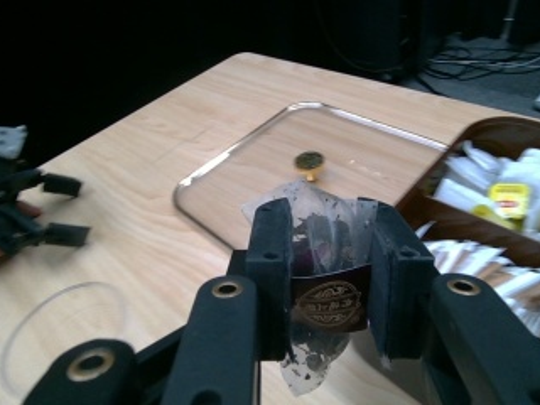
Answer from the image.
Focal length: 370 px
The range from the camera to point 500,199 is 28.3 cm.
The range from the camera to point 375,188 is 38.1 cm.
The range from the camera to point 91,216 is 44.2 cm.
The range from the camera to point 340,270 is 9.2 cm.
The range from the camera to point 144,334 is 31.4 cm.
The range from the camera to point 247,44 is 152.7 cm.
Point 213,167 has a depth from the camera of 46.0 cm.
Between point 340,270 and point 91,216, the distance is 41.7 cm.
